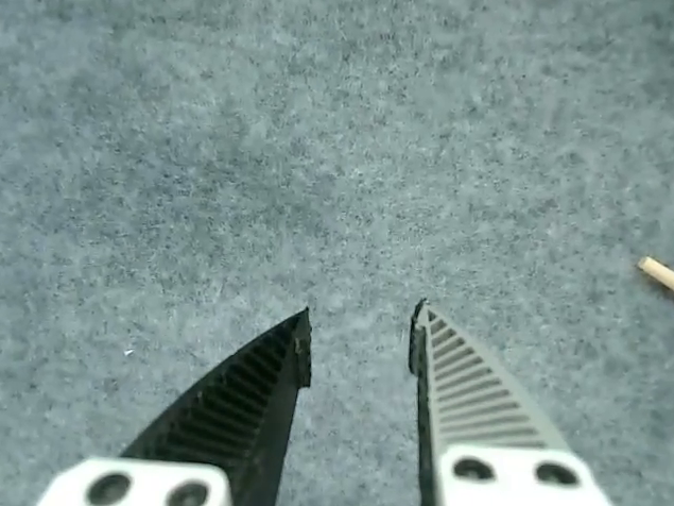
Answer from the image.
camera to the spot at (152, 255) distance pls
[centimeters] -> 17.8 cm from the camera.
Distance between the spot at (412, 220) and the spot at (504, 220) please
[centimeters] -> They're about 3.1 cm apart.
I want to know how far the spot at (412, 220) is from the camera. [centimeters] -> The depth is 16.8 cm.
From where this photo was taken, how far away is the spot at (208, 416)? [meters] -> 0.092 m, roughly.
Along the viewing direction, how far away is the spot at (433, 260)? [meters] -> Estimated at 0.168 m.
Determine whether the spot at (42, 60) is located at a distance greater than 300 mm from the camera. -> No
